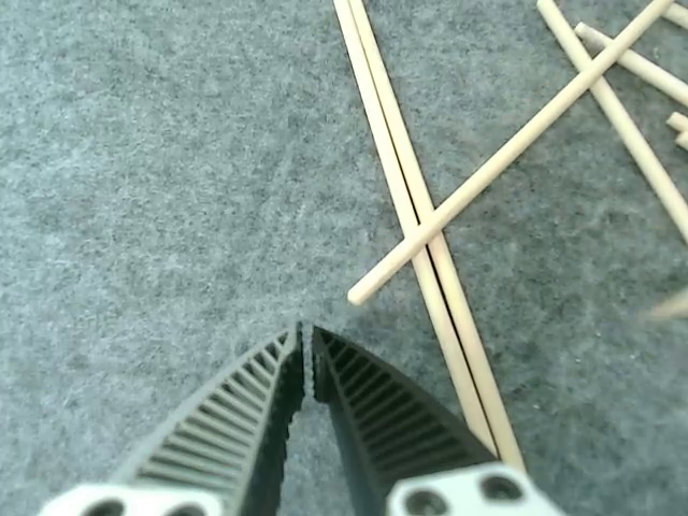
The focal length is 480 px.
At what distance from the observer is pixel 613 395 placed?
14.8 centimetres

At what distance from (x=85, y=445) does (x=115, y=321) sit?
3.7 cm

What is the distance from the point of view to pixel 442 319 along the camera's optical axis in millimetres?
150

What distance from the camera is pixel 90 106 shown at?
0.172 m

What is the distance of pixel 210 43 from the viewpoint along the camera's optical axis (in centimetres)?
17.8

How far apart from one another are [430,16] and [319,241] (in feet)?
0.319

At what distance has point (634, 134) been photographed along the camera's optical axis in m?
0.168

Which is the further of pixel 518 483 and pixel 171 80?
pixel 171 80

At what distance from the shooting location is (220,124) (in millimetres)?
170

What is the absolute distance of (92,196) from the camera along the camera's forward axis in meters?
0.163

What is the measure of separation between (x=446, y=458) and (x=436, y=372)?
0.226ft

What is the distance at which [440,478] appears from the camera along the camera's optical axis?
73 mm

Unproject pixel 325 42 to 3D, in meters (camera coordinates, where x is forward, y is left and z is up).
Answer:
(0.178, 0.006, 0.080)

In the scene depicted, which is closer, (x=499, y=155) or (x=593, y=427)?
(x=593, y=427)

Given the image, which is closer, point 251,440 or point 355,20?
point 251,440

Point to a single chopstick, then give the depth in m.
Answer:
(505,151), 0.166 m

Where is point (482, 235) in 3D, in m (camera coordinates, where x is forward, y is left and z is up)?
(0.161, -0.047, 0.008)

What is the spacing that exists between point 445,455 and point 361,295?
7.6 centimetres
